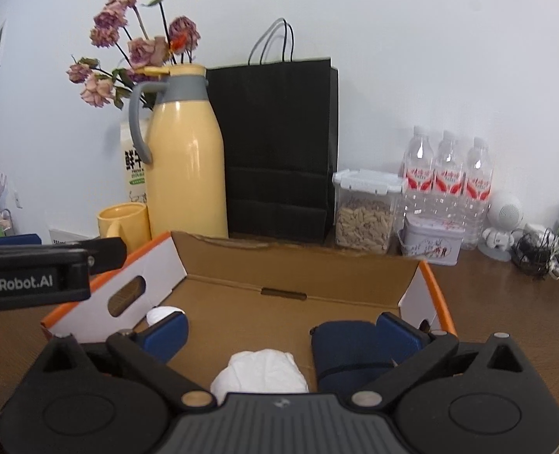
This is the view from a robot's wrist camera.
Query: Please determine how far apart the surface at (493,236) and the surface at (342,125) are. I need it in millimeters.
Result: 390
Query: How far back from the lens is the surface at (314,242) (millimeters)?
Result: 525
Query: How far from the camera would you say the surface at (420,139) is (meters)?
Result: 0.486
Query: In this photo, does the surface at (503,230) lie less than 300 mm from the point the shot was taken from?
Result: no
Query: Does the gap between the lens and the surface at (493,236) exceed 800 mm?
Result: no
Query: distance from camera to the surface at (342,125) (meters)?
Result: 0.556
